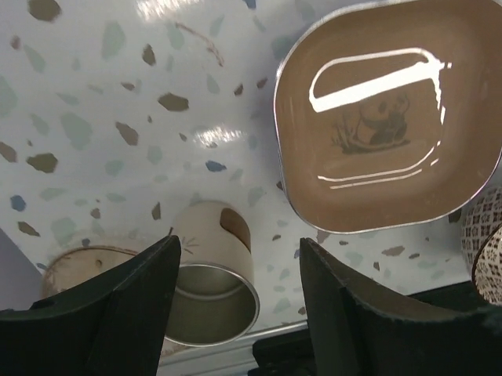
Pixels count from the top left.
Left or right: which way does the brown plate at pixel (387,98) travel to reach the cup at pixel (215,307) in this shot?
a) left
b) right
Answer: a)
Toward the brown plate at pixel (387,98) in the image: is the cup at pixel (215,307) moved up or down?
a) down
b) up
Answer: b)
